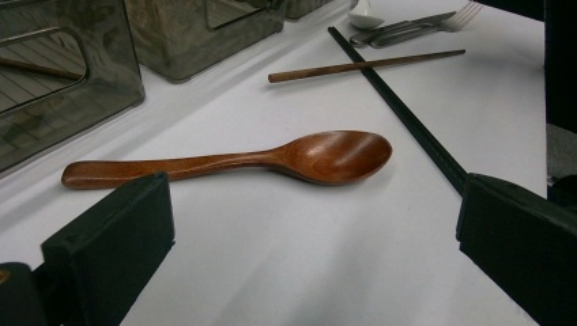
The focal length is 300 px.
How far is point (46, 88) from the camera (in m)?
0.202
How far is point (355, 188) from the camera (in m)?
0.183
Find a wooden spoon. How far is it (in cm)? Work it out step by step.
Position in the image: (245, 160)
Edges: (75, 162), (389, 157)
Size in pixels = √((389 - 75)² + (162 - 157)²) = 314 px
True size ≈ 17.8 cm
Distance = focal length × true size / size in pixels = 300 × 17.8 / 314 = 17.0 cm
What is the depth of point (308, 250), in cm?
15.1
